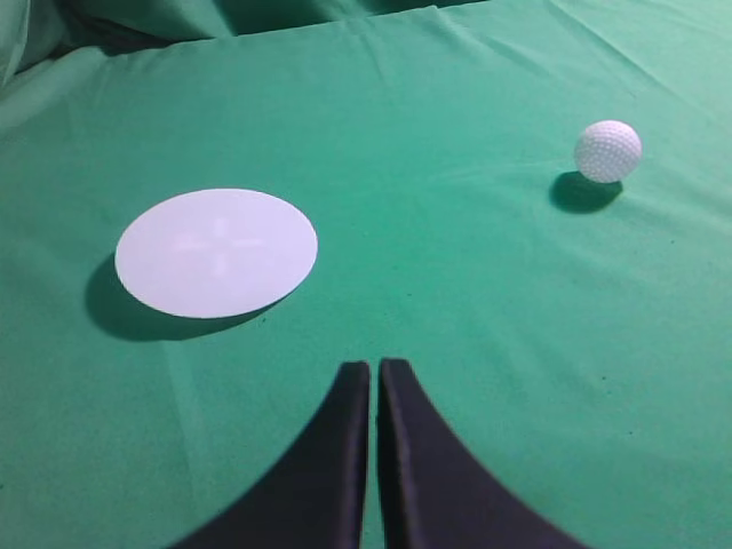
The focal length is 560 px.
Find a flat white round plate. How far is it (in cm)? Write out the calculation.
Location: (216, 252)
Opposite edges: (116, 253), (317, 253)
Apparent span = 317 - 116 = 201 px
Actual span ≈ 11.9 cm
Distance = focal length * actual span / apparent span = 560 * 11.9 / 201 = 33.2 cm
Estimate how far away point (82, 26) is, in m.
0.622
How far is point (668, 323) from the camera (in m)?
0.282
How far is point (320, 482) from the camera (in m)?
0.073
